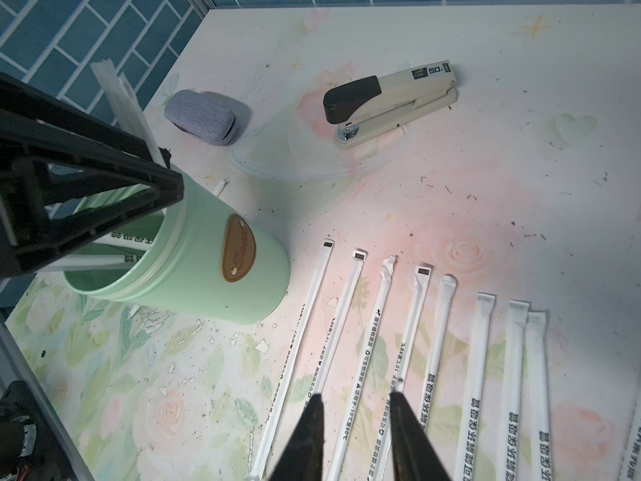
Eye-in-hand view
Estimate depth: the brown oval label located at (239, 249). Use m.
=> 0.250 m
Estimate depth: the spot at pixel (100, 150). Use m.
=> 0.129 m
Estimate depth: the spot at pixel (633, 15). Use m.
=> 0.257 m
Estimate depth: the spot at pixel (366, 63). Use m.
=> 0.394 m
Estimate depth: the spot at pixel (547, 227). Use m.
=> 0.226 m
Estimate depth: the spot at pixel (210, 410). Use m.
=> 0.309 m
